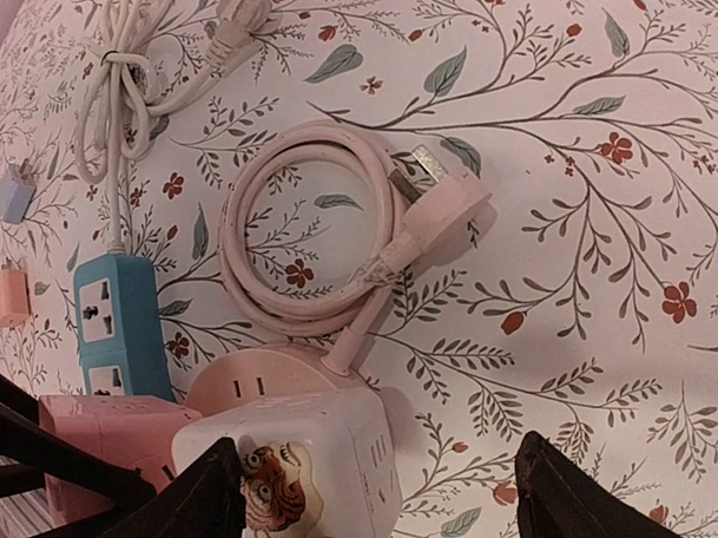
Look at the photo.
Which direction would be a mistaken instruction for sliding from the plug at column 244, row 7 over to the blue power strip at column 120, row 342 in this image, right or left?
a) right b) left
a

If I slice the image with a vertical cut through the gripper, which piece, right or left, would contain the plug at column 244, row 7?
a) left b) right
a

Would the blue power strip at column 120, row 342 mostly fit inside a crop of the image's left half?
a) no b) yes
b

